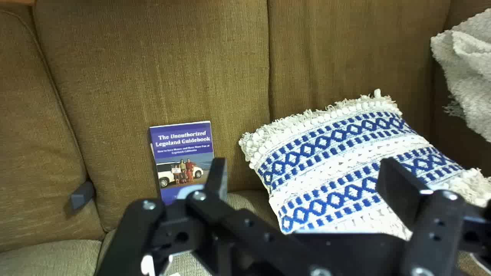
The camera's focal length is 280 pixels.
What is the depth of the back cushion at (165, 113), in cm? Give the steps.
Actual span ≈ 51.7 cm
Edge pixels: (68, 115), (268, 111)
Apparent span = √((268 - 68)² + (115 - 111)²) = 200 px
Depth = focal length · actual span / apparent span = 280 · 51.7 / 200 = 72.4 cm
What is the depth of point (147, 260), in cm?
8.2
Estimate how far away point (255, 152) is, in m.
0.724
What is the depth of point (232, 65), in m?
0.724
